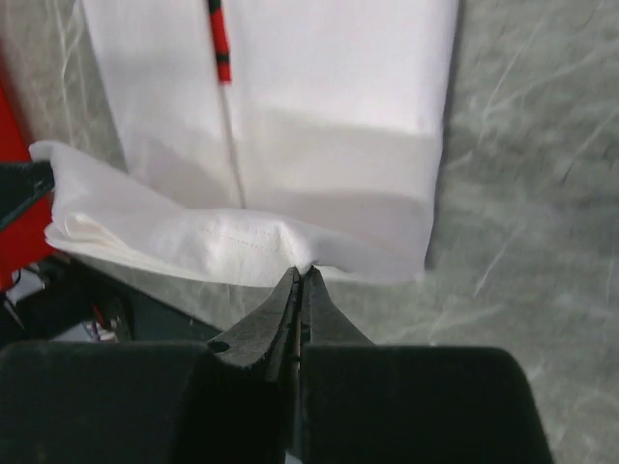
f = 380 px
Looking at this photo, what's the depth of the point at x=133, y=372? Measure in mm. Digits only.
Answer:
32
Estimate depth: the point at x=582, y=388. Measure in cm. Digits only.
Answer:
19.0
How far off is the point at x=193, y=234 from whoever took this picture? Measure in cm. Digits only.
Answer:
18.4
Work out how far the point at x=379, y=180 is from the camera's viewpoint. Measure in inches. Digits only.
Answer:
7.9
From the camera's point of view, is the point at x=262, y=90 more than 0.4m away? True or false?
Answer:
False
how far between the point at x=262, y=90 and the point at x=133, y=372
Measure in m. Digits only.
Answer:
0.207
